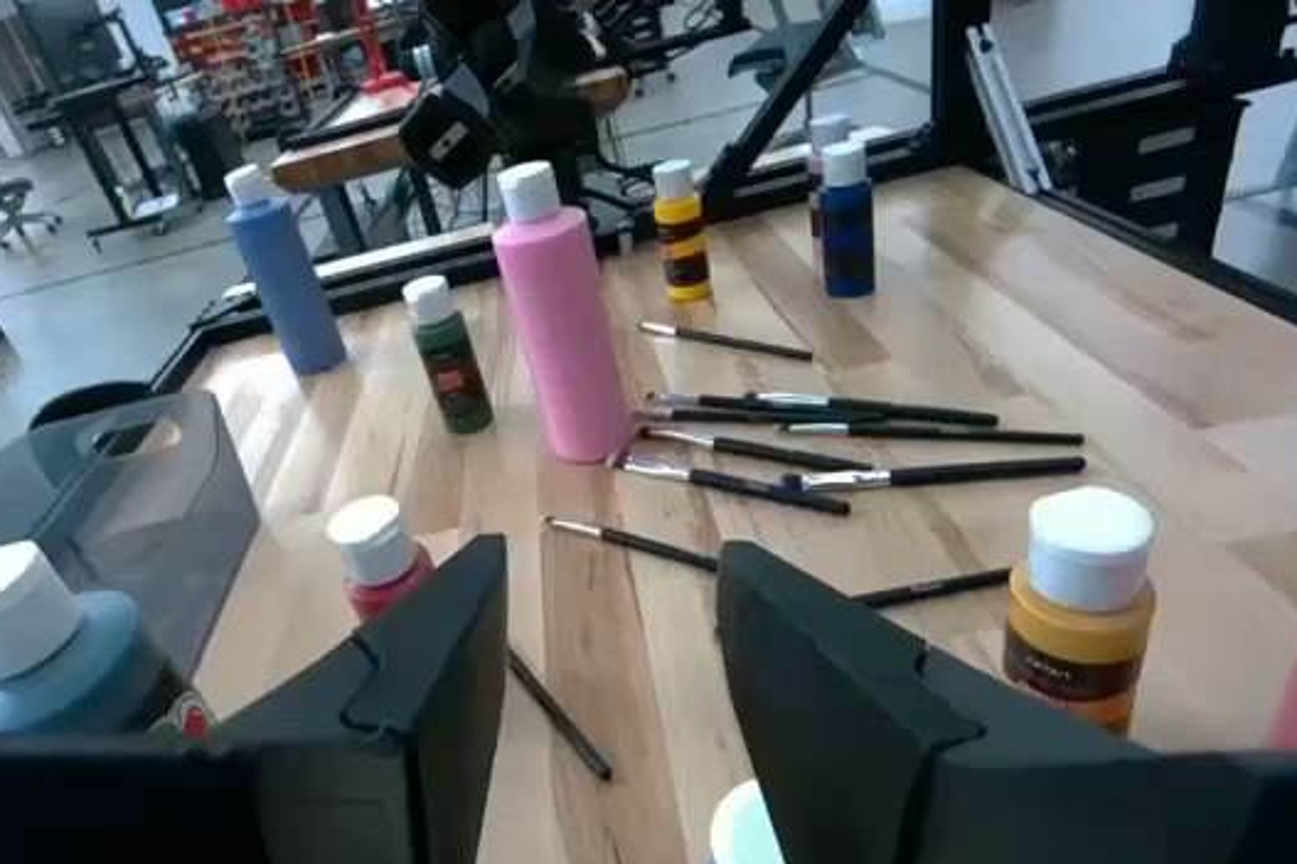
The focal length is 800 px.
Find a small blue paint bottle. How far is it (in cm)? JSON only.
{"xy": [845, 185], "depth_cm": 51.2}
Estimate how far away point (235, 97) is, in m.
5.578
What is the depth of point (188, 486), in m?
0.434
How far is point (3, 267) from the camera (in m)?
5.068
